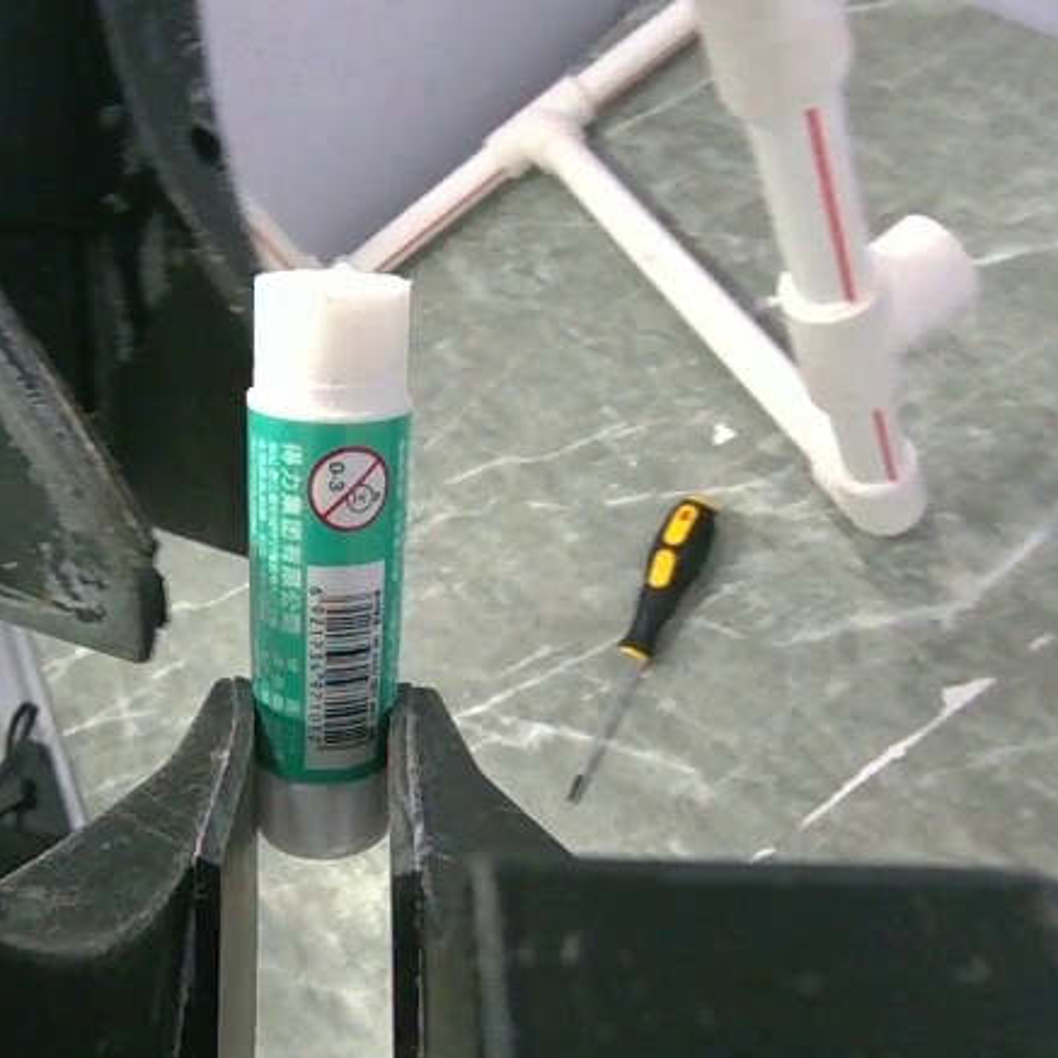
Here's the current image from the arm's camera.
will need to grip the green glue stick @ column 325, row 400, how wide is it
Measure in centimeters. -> approximately 1.9 cm
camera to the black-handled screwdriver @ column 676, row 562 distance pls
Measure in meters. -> approximately 0.505 m
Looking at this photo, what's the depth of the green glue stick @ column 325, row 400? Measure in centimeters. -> approximately 11.7 cm
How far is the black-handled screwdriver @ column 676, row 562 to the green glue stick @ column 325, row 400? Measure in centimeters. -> approximately 41.5 cm
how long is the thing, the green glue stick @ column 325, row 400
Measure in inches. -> approximately 3.0 in
